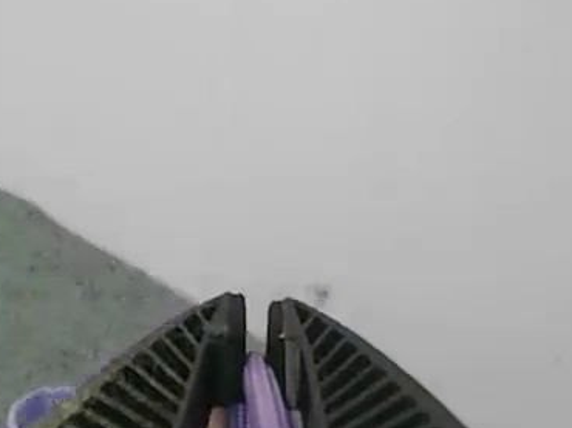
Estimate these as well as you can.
Where along the depth axis is point (189, 388), counting from the camera? A rough figure will do.
about 4 in

Quick one: point (393, 17) or point (314, 416), which is farther out from the camera?
point (393, 17)

In this picture, how far from the camera is point (311, 87)? A rough figure will do.
about 18 in

how far is point (112, 17) from point (189, 388) in real life
A rough figure will do.
about 17 in

How far does point (314, 416) sit from point (393, 17)? A rough figure will do.
about 14 in

i need the depth for point (112, 17)
A rough figure will do.
about 19 in

